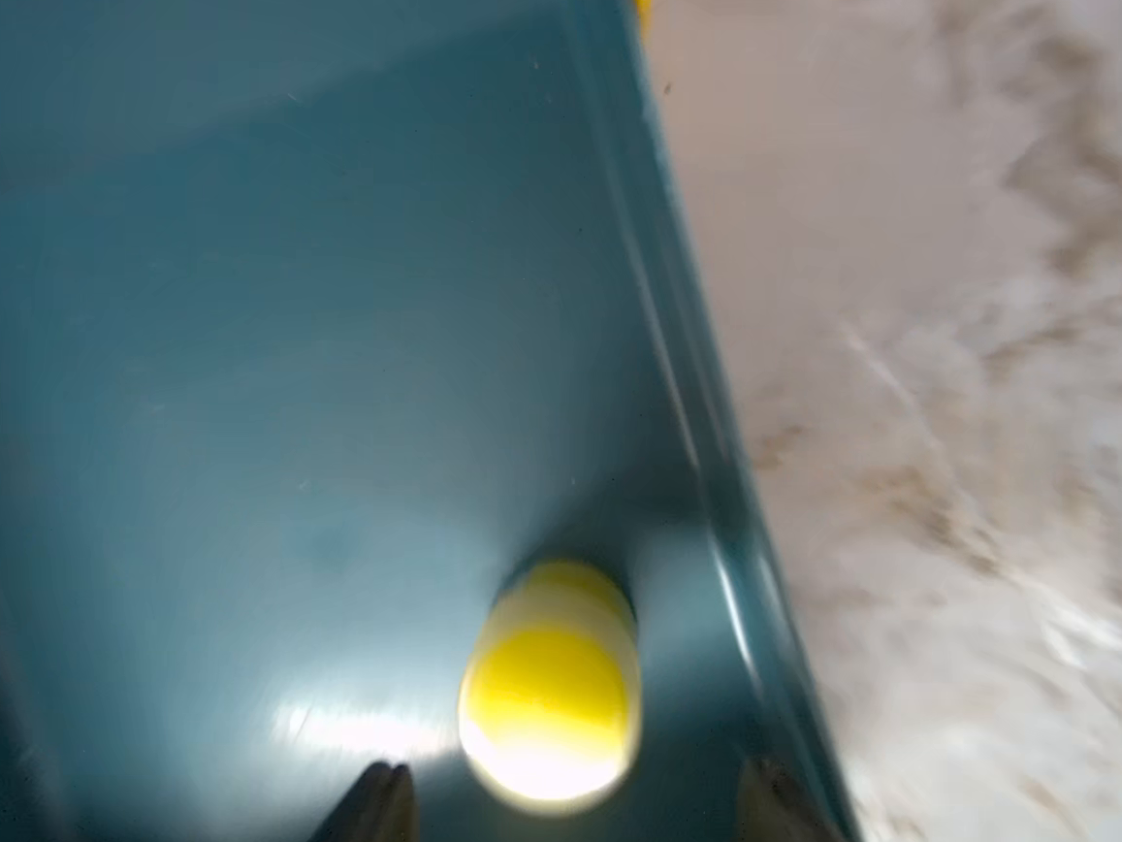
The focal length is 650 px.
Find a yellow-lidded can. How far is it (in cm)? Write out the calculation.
Pixel: (555, 674)
Edges: (462, 687), (639, 687)
Span in pixels = 639 − 462 = 177 px
True span ≈ 3.3 cm
Depth = focal length × true span ÷ span in pixels = 650 × 3.3 ÷ 177 = 12.1 cm
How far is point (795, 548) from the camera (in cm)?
14.8
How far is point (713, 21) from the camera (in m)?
0.143
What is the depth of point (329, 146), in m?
0.146
